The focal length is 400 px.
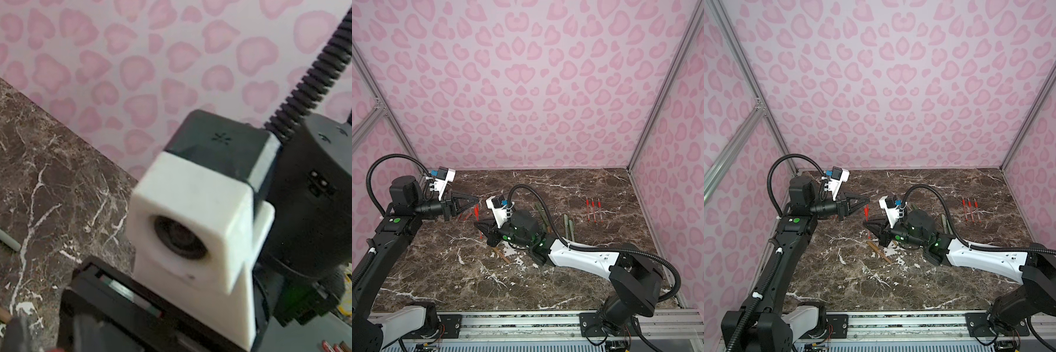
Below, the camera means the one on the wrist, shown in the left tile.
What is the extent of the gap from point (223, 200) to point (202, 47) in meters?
0.719

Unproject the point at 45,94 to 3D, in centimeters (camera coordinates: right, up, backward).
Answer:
(-28.6, 16.6, -85.2)

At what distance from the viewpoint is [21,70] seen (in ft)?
2.703

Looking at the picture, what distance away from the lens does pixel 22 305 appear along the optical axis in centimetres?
49.1

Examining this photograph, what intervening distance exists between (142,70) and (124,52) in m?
0.051

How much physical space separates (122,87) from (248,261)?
2.410 feet

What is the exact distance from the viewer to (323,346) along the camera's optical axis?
91.4cm

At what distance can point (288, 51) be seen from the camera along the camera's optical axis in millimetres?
813

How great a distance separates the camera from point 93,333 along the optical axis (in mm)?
90

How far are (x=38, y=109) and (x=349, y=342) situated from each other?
0.748 m

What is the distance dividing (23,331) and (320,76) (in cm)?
13.3

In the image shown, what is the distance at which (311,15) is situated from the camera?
0.782 metres

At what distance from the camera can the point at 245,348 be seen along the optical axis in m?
0.182

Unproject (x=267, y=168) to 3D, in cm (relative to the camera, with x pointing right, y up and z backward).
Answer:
(2.6, 0.3, -14.0)

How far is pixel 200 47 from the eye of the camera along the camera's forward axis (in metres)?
0.809

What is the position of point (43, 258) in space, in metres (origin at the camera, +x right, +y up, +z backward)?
(-0.186, -0.108, -0.559)

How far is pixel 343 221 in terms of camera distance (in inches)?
7.99

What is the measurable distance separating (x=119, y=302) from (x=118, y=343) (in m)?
0.016
